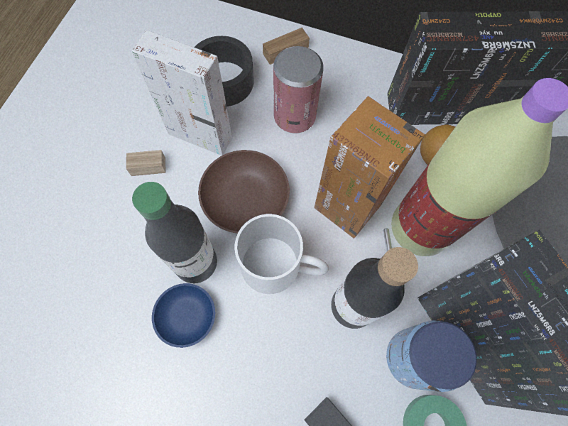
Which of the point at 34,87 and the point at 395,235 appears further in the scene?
the point at 34,87

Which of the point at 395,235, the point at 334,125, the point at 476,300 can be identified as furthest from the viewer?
the point at 334,125

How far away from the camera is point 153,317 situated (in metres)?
0.548

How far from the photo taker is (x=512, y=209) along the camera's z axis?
61.8 cm

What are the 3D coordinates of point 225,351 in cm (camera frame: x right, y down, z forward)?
(-7.5, 17.7, 55.3)

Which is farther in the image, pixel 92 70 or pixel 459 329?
pixel 92 70

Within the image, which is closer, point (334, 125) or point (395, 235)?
point (395, 235)

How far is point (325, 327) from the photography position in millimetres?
566

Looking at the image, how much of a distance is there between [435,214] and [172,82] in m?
0.343

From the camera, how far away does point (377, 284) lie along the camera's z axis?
1.283 ft

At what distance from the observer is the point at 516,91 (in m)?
0.602

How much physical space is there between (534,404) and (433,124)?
1.352 ft

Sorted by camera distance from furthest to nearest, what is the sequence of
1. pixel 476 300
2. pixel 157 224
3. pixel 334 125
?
pixel 334 125
pixel 476 300
pixel 157 224

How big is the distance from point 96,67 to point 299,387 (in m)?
0.582

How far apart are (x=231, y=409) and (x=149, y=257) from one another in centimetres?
22.6

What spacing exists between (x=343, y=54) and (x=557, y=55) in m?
0.313

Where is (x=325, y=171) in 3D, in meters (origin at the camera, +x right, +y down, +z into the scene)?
(0.049, -0.049, 0.506)

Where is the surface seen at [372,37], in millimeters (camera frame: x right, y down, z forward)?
(220, -435, 1072)

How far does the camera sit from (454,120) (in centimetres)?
66.6

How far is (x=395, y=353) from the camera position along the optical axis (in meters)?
0.506

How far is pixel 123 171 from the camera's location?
639 millimetres

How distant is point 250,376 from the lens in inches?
21.38

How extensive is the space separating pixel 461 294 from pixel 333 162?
0.197 meters
